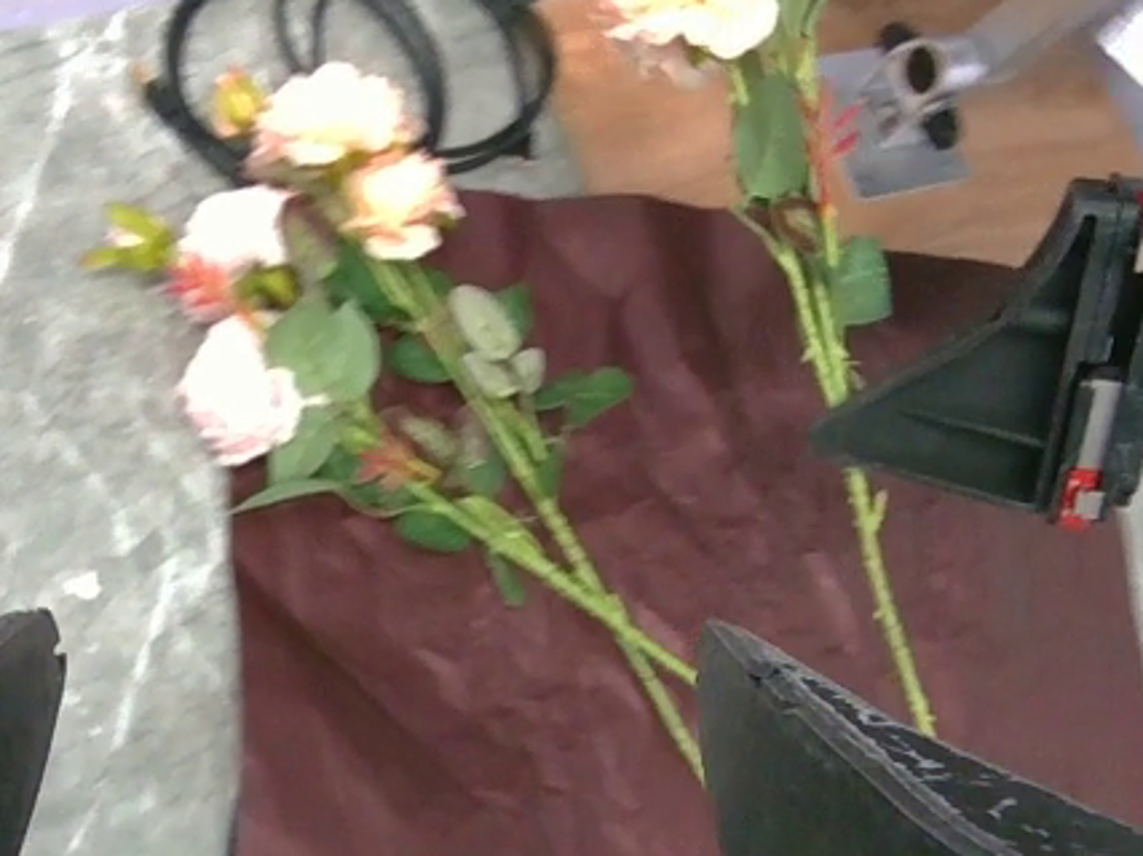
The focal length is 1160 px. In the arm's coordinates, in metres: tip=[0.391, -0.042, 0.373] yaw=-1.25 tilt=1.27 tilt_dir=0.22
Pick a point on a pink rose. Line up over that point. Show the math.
Pink rose: at (236, 394)
Going straight down, the gripper lands at: (132, 848)
Gap right in the image ≈ 0.020 m
Gap up in the image ≈ 0.182 m
Image right, in the arm's axes = (cos(yaw), sin(yaw)) = (cos(-1.25), sin(-1.25)) = (0.315, -0.949)
Image up, in the arm's axes = (-sin(yaw), cos(yaw)) = (0.949, 0.315)
Move = gap right * image right + gap up * image up = 0.020 * (0.315, -0.949) + 0.182 * (0.949, 0.315) = (0.179, 0.038) m
Target = tip + move = (0.391, -0.042) + (0.179, 0.038) = (0.570, -0.004) m
Length of the move = sqrt(0.179^2 + 0.038^2) = 0.183 m
Lined up to begin with (within 0.02 m)? 0.183 >= 0.02, so no
